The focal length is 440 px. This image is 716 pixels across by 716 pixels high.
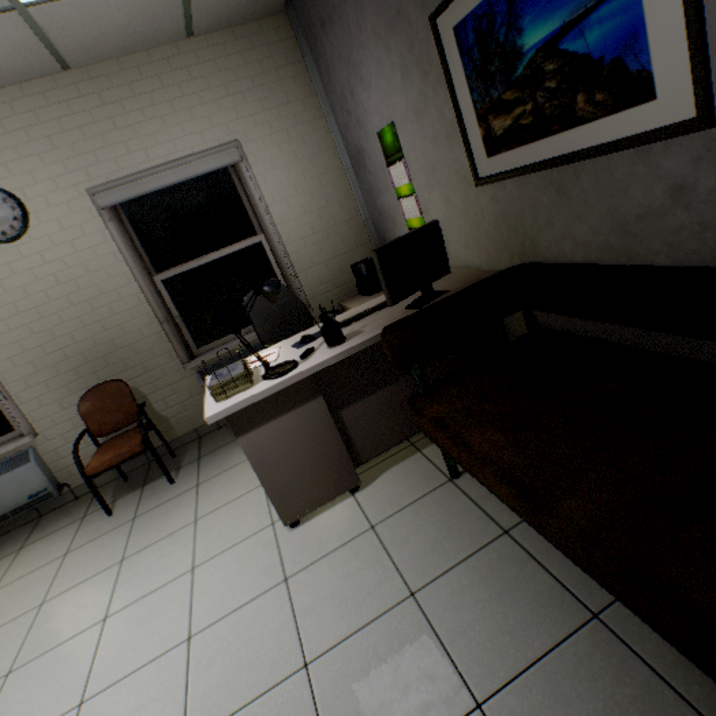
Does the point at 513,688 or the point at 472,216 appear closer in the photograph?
the point at 513,688

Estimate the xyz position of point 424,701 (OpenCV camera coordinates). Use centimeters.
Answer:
(23, 115, 152)

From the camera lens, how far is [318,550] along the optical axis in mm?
2370

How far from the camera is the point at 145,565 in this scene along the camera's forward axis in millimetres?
2856

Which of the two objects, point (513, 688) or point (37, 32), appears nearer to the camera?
point (513, 688)

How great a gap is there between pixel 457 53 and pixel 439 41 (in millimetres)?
146

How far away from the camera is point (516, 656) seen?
5.00 feet

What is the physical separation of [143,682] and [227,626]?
1.28 feet

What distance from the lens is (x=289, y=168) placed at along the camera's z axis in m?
4.17

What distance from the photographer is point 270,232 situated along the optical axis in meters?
4.23

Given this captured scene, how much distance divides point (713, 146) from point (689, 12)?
1.28 feet

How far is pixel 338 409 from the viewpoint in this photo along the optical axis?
101 inches

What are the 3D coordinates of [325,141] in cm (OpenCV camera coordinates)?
(-31, -214, 421)

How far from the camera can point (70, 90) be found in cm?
354

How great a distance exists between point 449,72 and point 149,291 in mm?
3109

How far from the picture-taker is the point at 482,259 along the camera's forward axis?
2.81 m

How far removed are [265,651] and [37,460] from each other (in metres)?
3.20

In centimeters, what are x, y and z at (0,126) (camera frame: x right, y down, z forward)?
(-280, -183, 346)

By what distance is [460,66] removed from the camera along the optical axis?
7.06 ft

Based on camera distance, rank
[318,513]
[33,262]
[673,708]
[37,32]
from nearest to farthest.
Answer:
[673,708]
[318,513]
[37,32]
[33,262]

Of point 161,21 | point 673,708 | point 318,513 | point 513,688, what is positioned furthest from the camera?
point 161,21

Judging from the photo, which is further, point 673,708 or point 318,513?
point 318,513

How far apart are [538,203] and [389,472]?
1.75m
